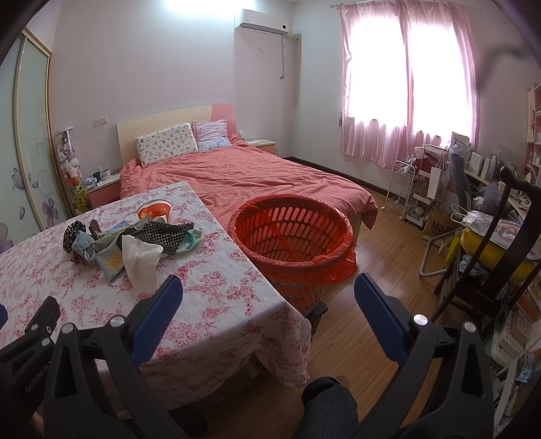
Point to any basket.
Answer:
column 290, row 236
